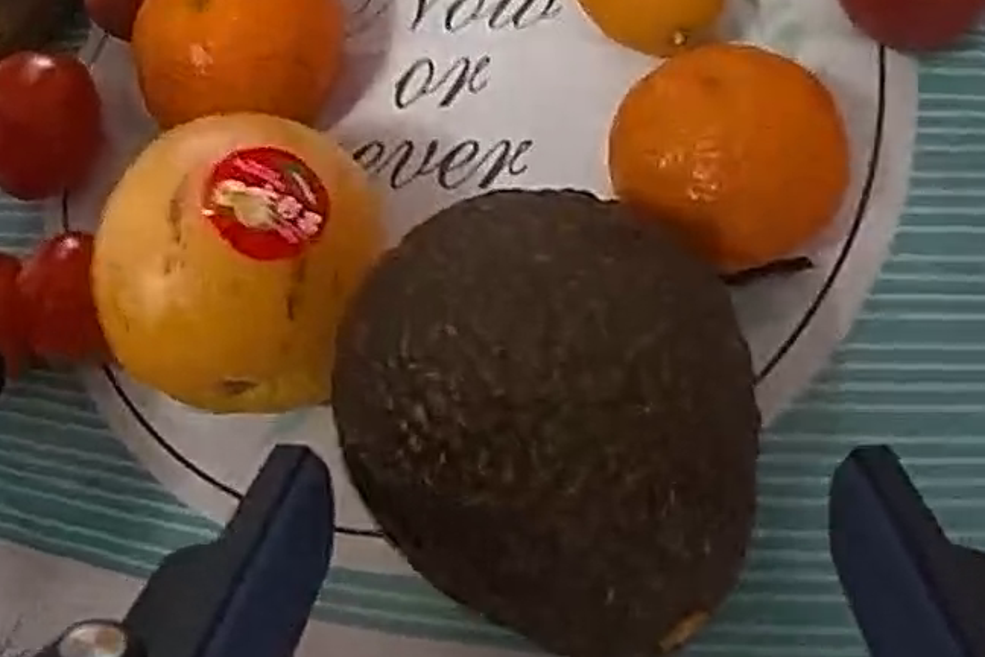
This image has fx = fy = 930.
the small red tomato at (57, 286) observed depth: 17.0 centimeters.
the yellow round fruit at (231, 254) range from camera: 13.1 centimeters.
